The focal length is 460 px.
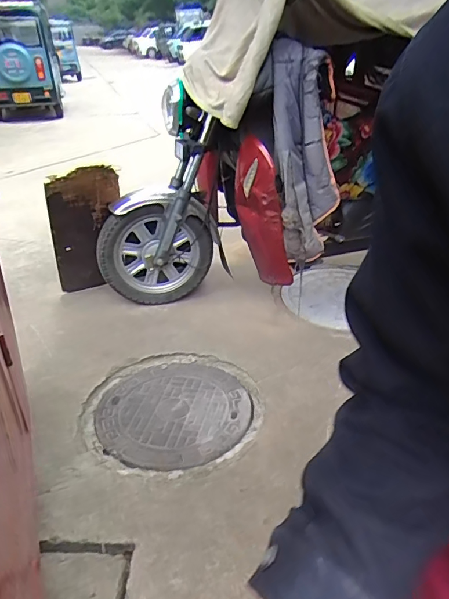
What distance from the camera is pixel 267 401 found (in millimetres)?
1854

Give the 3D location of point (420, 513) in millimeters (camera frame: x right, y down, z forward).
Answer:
(143, 156, 332)

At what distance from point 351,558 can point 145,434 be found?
1491 mm

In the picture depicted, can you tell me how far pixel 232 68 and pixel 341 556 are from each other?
2074 mm

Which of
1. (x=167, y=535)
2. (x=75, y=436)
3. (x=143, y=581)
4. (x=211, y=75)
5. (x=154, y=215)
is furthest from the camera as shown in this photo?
(x=154, y=215)

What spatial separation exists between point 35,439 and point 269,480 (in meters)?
0.87

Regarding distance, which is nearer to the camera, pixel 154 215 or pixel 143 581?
pixel 143 581

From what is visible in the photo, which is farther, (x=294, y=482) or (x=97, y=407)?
(x=97, y=407)

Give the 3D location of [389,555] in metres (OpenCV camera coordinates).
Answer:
(0.114, 0.176, 0.314)

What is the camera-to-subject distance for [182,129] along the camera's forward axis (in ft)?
7.52

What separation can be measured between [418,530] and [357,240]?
92.71 inches

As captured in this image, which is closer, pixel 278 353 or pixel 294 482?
pixel 294 482

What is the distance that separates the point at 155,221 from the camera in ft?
7.85

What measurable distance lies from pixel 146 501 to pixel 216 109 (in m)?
1.61

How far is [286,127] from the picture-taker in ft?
6.26

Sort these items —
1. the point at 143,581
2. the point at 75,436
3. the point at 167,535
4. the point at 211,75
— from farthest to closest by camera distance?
the point at 211,75 → the point at 75,436 → the point at 167,535 → the point at 143,581

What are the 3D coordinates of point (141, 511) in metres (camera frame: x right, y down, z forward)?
(-0.252, 0.645, 1.391)

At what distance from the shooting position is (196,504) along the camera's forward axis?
1399 millimetres

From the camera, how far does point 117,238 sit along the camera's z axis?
240.9 cm

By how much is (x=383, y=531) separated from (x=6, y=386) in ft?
3.10

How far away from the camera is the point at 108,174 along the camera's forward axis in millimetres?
2322

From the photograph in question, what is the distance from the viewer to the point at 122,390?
1.95 m

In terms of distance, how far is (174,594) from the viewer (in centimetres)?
116.3
